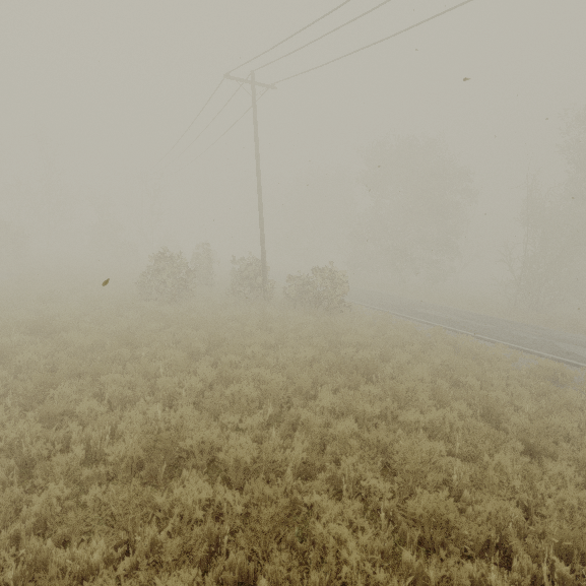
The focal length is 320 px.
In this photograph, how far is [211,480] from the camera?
524 cm

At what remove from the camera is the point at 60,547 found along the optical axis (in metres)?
4.00

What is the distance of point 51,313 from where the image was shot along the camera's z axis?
12.5 m

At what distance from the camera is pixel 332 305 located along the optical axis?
17245 mm

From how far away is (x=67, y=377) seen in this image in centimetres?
776

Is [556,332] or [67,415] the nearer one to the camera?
[67,415]

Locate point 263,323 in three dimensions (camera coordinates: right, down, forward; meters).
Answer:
(-1.17, 1.20, 13.23)

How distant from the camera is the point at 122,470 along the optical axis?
5.03m

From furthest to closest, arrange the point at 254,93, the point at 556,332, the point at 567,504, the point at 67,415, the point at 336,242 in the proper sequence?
1. the point at 336,242
2. the point at 556,332
3. the point at 254,93
4. the point at 67,415
5. the point at 567,504

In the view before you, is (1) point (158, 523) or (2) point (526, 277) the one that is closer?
(1) point (158, 523)

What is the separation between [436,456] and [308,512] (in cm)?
247

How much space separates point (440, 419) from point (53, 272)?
82.6ft

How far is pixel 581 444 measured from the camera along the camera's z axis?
6.69 metres

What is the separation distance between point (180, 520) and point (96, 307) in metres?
12.3

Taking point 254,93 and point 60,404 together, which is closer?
point 60,404

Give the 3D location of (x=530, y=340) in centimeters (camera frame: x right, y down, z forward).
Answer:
(1113, 221, 1499)

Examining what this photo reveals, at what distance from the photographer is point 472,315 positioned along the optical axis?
20.7 metres

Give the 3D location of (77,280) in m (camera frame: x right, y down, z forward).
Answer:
(-13.48, -0.81, 20.76)

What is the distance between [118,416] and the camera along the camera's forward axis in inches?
244

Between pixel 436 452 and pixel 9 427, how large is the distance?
6.99 meters

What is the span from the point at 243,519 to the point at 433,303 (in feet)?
82.8

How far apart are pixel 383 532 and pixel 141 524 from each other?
3060mm

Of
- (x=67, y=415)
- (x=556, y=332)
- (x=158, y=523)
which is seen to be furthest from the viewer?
(x=556, y=332)
